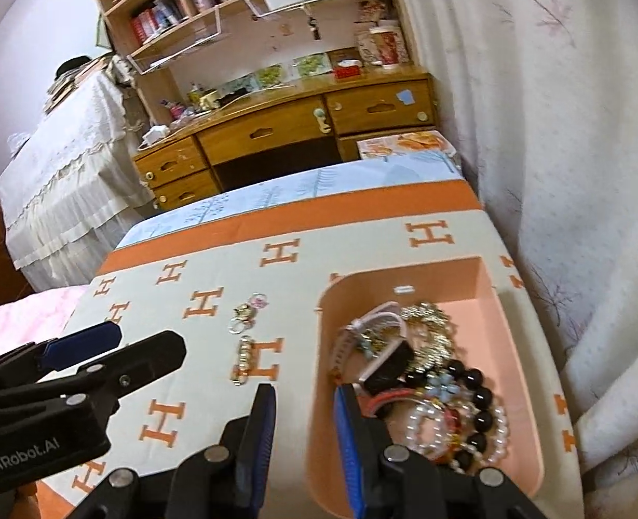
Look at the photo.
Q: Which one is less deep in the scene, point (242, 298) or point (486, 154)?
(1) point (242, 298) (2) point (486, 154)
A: (1) point (242, 298)
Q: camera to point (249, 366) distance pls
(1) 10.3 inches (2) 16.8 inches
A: (1) 10.3 inches
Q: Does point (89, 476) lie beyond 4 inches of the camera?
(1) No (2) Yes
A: (2) Yes
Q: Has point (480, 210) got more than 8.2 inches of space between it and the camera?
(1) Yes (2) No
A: (1) Yes
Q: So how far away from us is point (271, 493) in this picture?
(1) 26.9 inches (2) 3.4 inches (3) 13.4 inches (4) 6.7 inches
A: (4) 6.7 inches
